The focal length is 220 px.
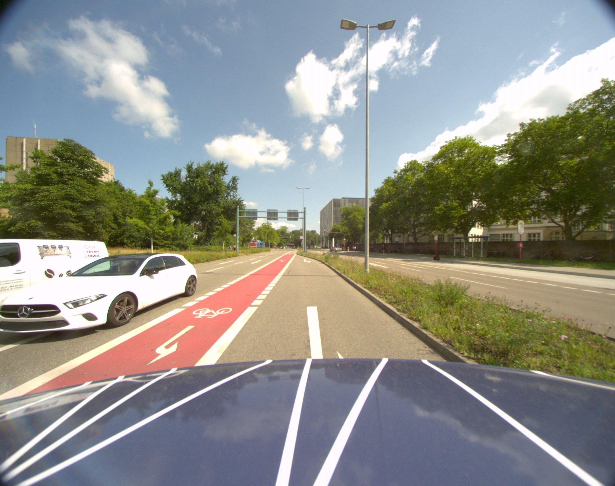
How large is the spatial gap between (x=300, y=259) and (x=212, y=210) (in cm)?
2301

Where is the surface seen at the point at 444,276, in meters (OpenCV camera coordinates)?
(7.49, 1.87, 12.21)

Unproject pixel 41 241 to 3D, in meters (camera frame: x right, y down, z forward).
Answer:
(-27.84, -0.16, 23.81)

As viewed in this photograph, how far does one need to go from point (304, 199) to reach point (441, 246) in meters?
25.4

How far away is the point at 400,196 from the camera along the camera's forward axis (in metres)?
44.4

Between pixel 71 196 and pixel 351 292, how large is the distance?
2794cm

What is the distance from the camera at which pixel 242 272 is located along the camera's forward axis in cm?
1493

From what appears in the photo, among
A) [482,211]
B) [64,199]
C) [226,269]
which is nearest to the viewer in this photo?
[226,269]

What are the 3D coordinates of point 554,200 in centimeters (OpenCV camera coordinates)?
(2321, -398, 2093)

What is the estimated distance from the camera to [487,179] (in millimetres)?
25647

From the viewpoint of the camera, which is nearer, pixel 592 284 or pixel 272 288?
pixel 272 288

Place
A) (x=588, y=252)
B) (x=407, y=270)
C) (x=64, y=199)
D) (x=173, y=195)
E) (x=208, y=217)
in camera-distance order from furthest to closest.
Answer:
1. (x=208, y=217)
2. (x=173, y=195)
3. (x=588, y=252)
4. (x=64, y=199)
5. (x=407, y=270)

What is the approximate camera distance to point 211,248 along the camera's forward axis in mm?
40303

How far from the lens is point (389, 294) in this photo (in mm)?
6693

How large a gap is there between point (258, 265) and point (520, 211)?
37204mm

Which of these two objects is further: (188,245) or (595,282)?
(188,245)

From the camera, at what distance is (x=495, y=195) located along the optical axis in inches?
963

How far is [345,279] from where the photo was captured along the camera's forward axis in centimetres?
1018

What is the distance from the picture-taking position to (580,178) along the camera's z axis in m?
20.4

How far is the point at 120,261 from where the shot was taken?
19.3 feet

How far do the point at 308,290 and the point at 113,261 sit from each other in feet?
19.2

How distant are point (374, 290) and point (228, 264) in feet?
57.0

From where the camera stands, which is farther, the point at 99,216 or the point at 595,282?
the point at 99,216
